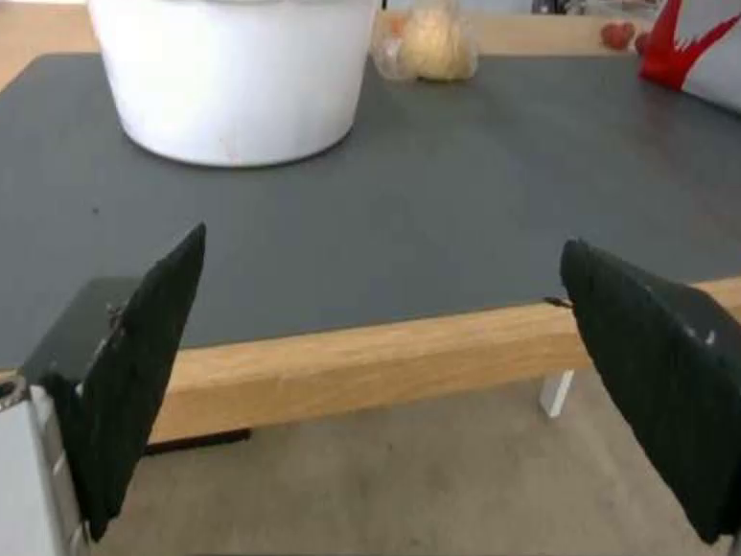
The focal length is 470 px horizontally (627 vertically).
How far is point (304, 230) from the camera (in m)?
0.271
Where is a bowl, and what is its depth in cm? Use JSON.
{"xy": [235, 51], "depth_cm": 27.7}
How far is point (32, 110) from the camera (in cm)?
37.1
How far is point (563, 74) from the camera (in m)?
0.550
